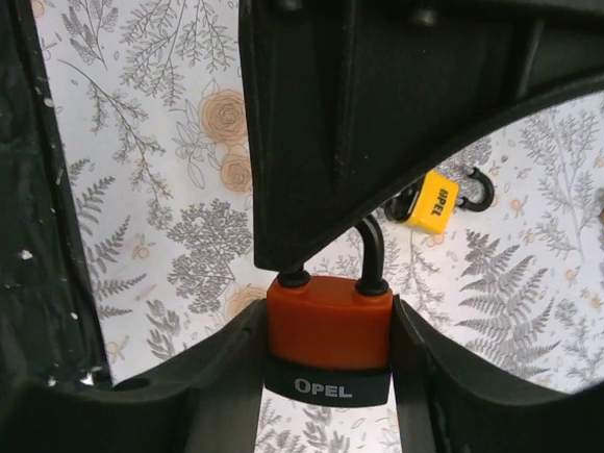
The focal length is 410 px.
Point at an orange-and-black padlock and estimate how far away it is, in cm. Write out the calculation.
Pixel: (329, 322)
Edge pixels: (267, 309), (390, 312)
Size in pixels = sqrt((390 - 267)**2 + (312 - 309)**2) = 123 px
Actual size ~ 3.9 cm
Distance = focal length * actual size / size in pixels = 410 * 3.9 / 123 = 13.0 cm
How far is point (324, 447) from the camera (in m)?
0.339
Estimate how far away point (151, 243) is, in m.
0.296
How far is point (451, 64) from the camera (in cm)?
8.9
